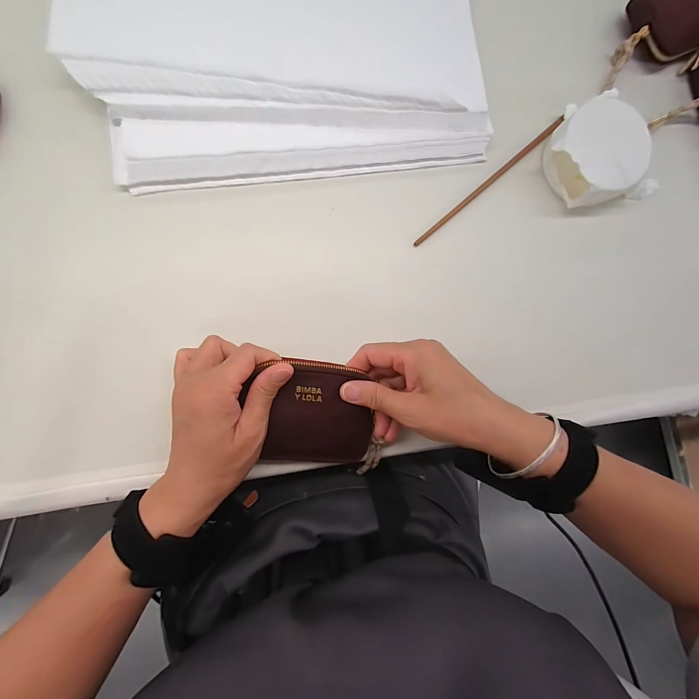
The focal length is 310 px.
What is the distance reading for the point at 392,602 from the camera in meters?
0.19

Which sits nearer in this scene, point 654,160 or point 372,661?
point 372,661

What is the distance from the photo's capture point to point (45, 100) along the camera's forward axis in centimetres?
28.5

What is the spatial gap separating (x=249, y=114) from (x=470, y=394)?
31.5cm

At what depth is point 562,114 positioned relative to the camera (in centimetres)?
35.1

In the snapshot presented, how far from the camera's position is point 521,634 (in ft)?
0.58

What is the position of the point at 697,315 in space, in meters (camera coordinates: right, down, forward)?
(0.396, -0.038, 0.353)

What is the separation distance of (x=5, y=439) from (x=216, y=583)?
0.704 ft

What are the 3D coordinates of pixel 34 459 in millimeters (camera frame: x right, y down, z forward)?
(-260, 91, 257)

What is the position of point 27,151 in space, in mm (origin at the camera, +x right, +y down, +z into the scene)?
(-287, -176, 277)

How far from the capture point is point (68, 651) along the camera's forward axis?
0.19 metres

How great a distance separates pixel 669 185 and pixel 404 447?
430 mm

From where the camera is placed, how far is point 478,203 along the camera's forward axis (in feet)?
1.10

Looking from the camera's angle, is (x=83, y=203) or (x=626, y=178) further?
(x=626, y=178)

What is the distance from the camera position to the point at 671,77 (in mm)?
381

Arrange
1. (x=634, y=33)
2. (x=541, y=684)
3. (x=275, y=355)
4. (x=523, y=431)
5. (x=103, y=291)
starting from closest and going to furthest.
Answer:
(x=541, y=684) < (x=523, y=431) < (x=275, y=355) < (x=103, y=291) < (x=634, y=33)

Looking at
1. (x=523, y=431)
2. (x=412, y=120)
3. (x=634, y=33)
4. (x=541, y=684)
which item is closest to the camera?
(x=541, y=684)

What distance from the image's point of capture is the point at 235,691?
160mm

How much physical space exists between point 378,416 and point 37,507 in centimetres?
29.6

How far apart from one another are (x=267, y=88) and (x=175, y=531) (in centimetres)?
37.5

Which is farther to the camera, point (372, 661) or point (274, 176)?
point (274, 176)

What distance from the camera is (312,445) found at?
25.9cm

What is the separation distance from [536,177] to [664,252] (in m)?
0.17
